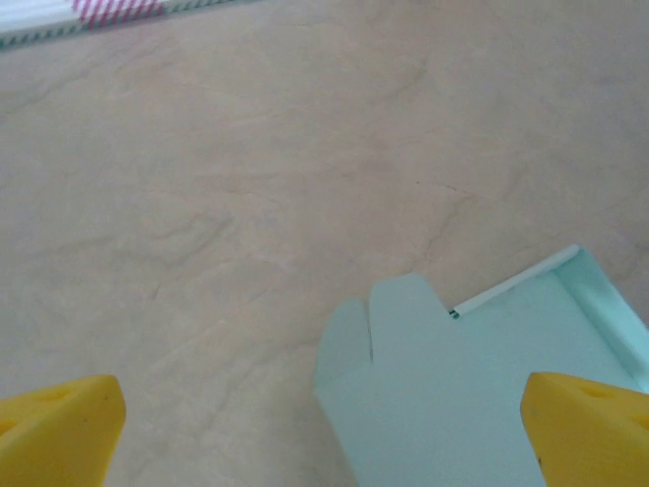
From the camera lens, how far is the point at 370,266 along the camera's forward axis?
0.321m

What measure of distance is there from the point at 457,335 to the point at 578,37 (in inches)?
13.07

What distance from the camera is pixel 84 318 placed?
31.2 centimetres

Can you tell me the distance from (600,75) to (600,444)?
430 mm

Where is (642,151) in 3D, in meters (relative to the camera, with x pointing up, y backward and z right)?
(0.083, -0.351, 0.289)

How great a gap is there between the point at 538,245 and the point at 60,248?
0.398 m

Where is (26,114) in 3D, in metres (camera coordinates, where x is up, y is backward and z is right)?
(0.125, -0.377, -0.279)

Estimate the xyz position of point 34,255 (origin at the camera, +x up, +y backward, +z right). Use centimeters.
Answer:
(-0.9, -33.0, -23.7)

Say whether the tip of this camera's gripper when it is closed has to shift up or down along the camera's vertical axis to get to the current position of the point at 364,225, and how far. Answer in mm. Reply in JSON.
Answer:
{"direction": "up", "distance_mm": 51}

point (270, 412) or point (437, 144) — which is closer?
point (270, 412)

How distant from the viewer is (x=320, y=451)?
27.8 cm

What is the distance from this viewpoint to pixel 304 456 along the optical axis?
0.277 m

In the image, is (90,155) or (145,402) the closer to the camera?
(145,402)

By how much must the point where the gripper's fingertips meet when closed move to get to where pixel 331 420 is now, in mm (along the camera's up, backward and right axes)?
(-89, -187, 8)

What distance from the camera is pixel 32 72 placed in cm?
39.3

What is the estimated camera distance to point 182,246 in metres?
0.330

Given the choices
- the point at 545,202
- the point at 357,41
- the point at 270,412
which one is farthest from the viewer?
the point at 357,41

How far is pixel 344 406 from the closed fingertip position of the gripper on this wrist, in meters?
0.210

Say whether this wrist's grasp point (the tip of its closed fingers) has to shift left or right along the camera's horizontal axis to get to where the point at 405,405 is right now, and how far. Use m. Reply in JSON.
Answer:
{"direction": "right", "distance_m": 0.062}

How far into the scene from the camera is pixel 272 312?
1.017ft

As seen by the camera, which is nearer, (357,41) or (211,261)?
(211,261)

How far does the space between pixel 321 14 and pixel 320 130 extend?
5.60 inches

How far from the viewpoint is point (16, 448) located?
2.47 inches

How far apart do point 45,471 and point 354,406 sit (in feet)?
0.795

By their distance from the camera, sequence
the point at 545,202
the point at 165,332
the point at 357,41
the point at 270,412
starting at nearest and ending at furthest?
the point at 270,412
the point at 165,332
the point at 545,202
the point at 357,41

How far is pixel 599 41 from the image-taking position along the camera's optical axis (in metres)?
0.393

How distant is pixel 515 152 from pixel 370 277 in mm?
176
